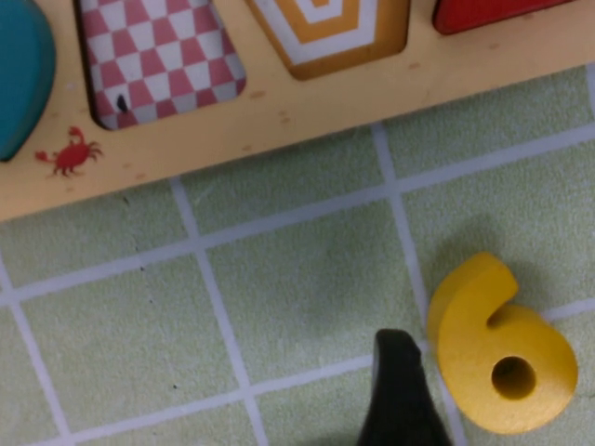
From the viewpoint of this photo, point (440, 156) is 13.0 centimetres away.
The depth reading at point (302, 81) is 12.2 centimetres.
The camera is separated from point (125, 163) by 12.5 centimetres.
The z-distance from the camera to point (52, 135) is 12.4 centimetres.
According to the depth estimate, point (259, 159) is 13.1 centimetres from the camera.
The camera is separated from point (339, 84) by 12.1 centimetres.
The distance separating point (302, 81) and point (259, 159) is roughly 2.1 centimetres.
